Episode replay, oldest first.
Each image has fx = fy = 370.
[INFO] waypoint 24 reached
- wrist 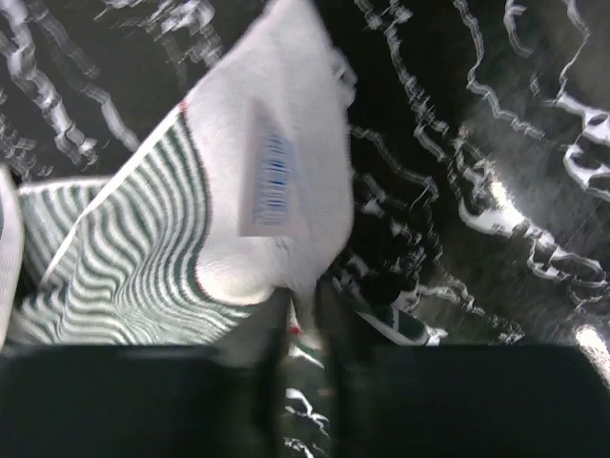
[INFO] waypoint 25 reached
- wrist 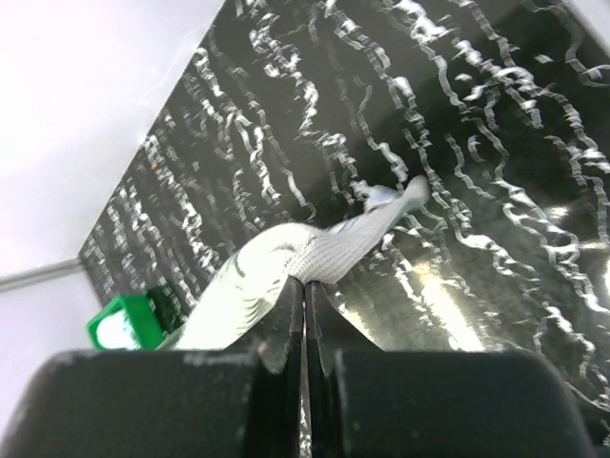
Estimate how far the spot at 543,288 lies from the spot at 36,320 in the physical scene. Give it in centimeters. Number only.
108.9

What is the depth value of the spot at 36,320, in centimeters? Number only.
92.9

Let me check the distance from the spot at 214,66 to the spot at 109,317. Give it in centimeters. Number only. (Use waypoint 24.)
25.1

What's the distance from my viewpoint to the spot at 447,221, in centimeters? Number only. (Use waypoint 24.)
21.5

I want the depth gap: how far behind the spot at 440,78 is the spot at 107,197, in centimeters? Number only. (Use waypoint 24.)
10.7

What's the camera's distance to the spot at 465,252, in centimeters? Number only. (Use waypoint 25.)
40.7

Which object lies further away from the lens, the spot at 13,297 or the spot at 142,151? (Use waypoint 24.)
spot at 13,297

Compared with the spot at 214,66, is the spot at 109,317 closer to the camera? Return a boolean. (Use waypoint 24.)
False

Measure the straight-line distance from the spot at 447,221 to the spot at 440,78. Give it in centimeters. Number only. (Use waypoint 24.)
7.8

